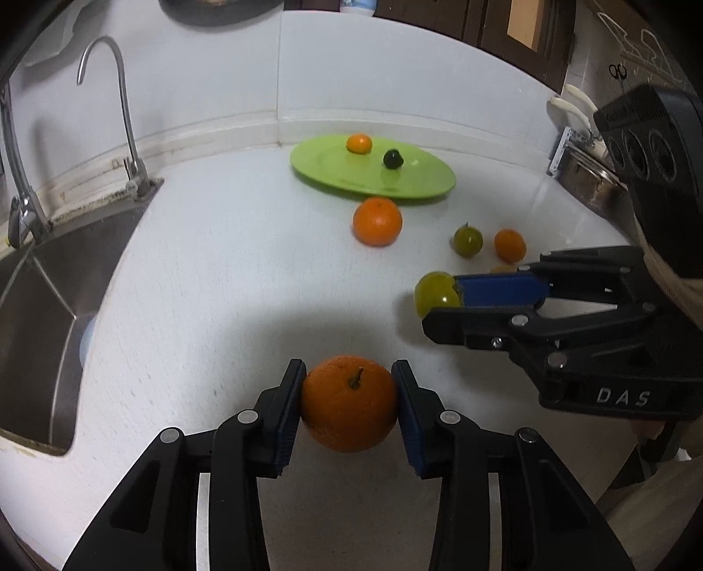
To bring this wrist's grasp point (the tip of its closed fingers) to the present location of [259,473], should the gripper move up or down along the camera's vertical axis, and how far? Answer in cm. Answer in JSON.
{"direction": "down", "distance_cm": 1.7}

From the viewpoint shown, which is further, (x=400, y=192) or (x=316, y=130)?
(x=316, y=130)

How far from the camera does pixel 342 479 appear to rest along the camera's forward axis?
0.11 meters

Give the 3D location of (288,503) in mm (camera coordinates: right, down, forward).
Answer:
(-28, 96, 97)

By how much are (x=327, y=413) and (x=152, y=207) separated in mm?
318

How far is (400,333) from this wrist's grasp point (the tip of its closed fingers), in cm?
5.1

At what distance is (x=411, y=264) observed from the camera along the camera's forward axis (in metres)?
0.21

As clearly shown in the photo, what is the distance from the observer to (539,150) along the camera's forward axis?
509mm

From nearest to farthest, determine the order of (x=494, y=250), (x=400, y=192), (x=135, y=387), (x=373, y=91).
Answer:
(x=135, y=387), (x=494, y=250), (x=400, y=192), (x=373, y=91)

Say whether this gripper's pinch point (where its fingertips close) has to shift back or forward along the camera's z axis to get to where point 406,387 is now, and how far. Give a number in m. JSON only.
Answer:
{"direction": "back", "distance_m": 0.035}

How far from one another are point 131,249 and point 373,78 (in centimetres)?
43.3

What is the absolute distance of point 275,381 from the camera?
0.14 meters

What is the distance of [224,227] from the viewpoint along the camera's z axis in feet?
0.74

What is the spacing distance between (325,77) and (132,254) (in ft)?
1.24

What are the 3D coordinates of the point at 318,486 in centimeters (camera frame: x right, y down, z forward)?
(-1.4, 8.9, 10.5)

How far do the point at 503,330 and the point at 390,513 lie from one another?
9.9cm

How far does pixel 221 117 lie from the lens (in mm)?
329

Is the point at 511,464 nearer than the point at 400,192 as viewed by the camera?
Yes

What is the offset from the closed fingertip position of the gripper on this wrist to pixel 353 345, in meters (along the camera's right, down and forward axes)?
(0.003, -0.007, 0.029)

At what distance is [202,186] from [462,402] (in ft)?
1.15

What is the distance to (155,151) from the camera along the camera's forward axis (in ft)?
1.03

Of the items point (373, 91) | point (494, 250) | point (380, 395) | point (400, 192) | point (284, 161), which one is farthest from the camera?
point (373, 91)

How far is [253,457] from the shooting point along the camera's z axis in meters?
0.06

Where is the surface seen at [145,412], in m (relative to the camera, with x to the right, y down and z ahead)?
(-0.117, 0.066, 0.112)

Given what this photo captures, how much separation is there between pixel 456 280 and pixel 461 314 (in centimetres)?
3.2

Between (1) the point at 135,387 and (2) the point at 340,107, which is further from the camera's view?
(2) the point at 340,107

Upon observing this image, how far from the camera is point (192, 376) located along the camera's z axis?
0.13 metres
